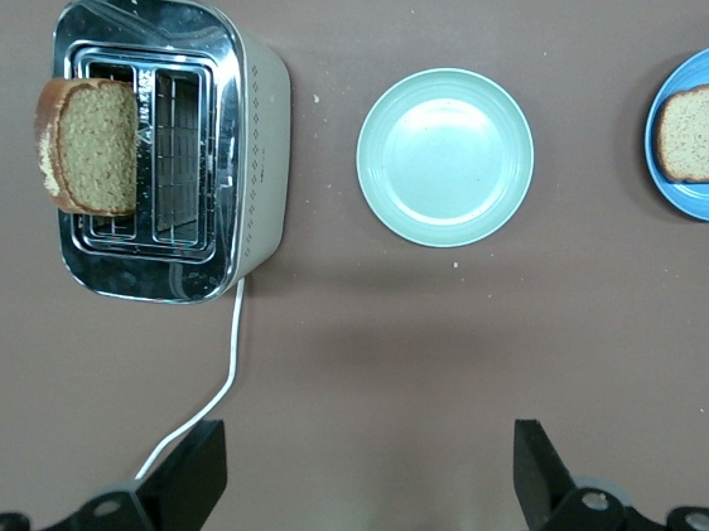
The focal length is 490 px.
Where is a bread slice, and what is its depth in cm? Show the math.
Pixel: (86, 122)
Edges: (84, 213), (86, 78)
Span in the image = √((86 - 84)² + (213 - 78)²) = 135 px
True span ≈ 10.0 cm
Distance = focal length × true span / span in the image = 490 × 10.0 / 135 = 36.3 cm
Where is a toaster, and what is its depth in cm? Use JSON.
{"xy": [212, 87], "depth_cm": 38.5}
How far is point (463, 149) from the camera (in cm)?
56.4
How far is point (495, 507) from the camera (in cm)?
66.2
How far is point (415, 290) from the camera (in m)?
0.603
